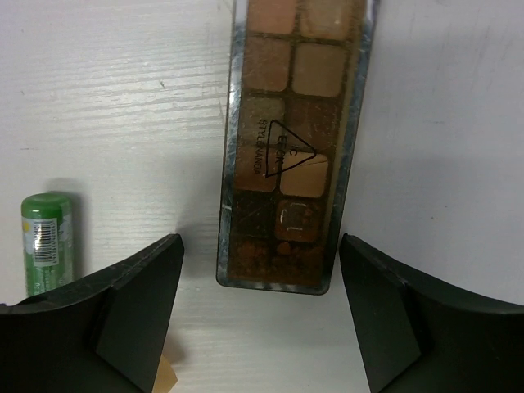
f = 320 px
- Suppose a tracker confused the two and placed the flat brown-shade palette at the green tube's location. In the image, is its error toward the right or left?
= left
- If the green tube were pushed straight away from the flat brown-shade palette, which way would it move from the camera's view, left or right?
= left
